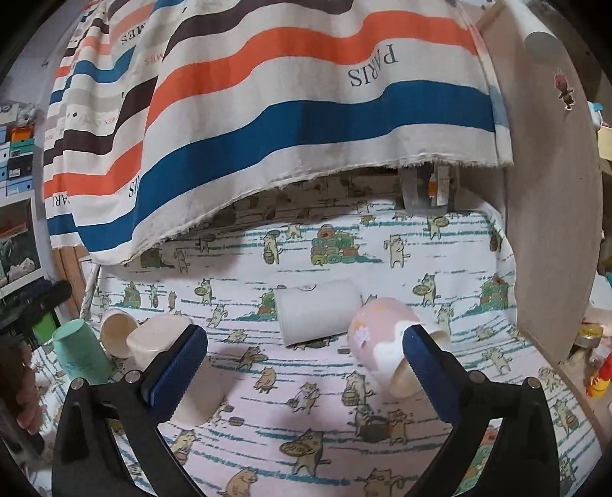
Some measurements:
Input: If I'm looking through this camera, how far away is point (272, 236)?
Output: approx. 14.8 inches
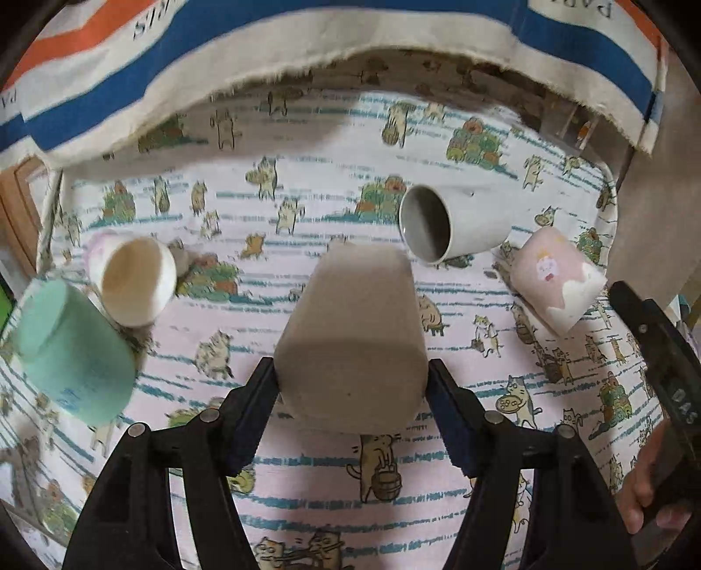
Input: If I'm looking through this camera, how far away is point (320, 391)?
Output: approx. 4.2 inches
